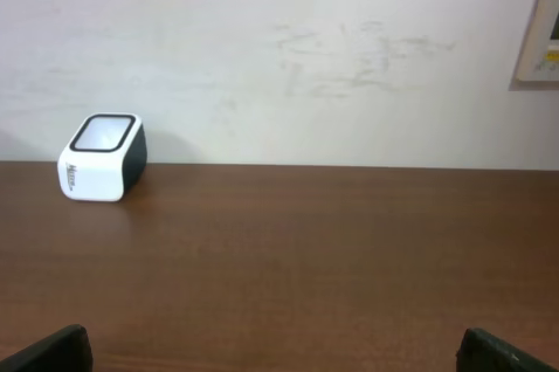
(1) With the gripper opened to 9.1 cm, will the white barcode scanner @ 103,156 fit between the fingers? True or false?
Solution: False
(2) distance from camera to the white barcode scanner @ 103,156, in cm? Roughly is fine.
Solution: It's about 50 cm away.
